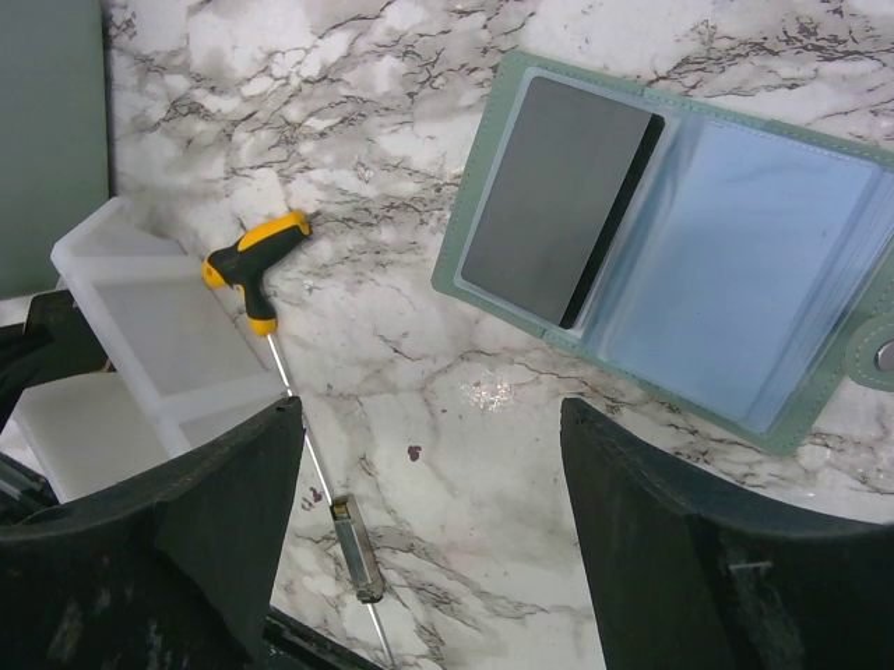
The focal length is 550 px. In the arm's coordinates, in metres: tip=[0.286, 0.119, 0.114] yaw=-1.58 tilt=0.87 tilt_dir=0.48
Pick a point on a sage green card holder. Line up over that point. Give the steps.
Sage green card holder: at (696, 247)
Going straight down, the gripper lands at: (553, 355)
Gap right in the picture ≈ 0.056 m
Gap up in the picture ≈ 0.045 m
Picture right, in the arm's axes = (cos(yaw), sin(yaw)) = (cos(-1.58), sin(-1.58)) = (-0.009, -1.000)
Picture up, in the arm's axes = (-sin(yaw), cos(yaw)) = (1.000, -0.009)
Move = gap right * picture right + gap up * picture up = 0.056 * (-0.009, -1.000) + 0.045 * (1.000, -0.009) = (0.044, -0.056) m
New position = tip + move = (0.286, 0.119) + (0.044, -0.056) = (0.330, 0.063) m
Length of the move = sqrt(0.044^2 + (-0.056)^2) = 0.071 m
Already lined up (within 0.02 m)? 0.071 >= 0.02, so no
